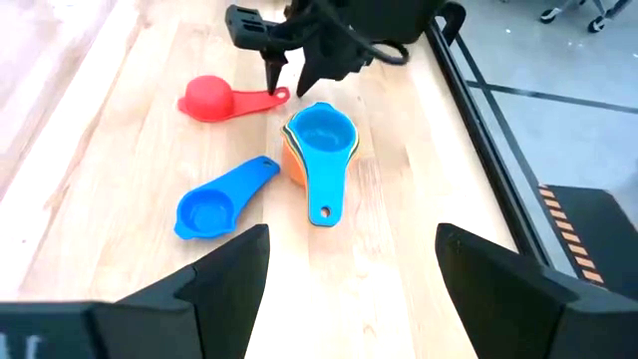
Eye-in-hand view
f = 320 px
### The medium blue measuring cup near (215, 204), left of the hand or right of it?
left

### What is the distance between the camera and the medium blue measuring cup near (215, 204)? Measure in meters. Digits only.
0.320

